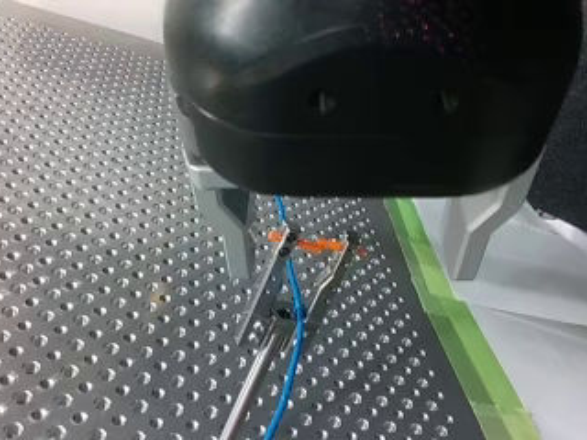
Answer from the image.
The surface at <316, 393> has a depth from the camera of 36.4 centimeters.
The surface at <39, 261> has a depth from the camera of 38.1 centimeters.
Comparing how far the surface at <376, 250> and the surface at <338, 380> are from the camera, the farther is the surface at <376, 250>.
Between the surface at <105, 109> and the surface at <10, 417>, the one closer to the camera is the surface at <10, 417>.
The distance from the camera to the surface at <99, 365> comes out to 32.8 centimeters.
